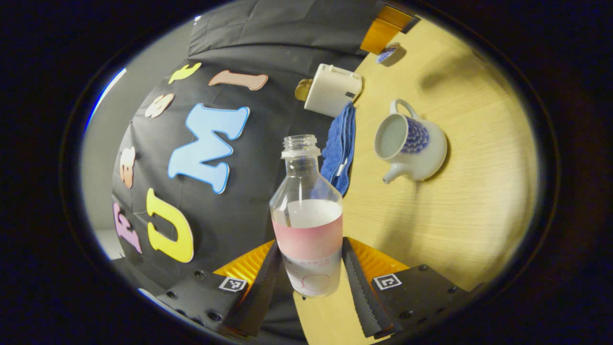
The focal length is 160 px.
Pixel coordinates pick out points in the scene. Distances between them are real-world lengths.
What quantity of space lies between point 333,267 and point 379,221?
0.16 m

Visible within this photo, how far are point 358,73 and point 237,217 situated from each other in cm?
77.6

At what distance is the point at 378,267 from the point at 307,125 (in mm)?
572

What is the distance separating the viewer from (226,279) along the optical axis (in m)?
0.06

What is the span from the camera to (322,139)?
576mm

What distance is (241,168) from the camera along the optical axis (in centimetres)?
51.2

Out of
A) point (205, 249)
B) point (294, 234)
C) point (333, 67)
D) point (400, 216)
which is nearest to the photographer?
point (294, 234)

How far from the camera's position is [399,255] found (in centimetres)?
15.8

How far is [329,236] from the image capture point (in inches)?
4.13

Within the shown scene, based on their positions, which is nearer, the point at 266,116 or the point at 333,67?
the point at 333,67

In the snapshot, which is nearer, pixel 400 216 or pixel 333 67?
pixel 400 216

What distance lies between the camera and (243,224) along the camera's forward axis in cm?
49.1

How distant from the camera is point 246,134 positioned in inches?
20.78

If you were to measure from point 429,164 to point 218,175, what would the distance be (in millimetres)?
588

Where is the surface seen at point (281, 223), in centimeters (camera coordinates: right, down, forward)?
(-1.9, 4.1, 10.5)

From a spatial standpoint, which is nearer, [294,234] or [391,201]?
[294,234]

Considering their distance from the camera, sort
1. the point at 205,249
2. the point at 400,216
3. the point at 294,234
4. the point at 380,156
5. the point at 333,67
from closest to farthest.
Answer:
the point at 294,234 → the point at 380,156 → the point at 400,216 → the point at 333,67 → the point at 205,249

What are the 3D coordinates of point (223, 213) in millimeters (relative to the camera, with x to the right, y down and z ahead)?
(-305, 164, 483)

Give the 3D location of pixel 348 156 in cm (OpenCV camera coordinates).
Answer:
(11.8, -5.6, 42.1)

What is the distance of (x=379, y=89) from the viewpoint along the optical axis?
0.979 feet

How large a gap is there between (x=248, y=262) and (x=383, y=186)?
0.25 meters

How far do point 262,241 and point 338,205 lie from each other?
19.63 inches

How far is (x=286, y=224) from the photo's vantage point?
10.3 cm
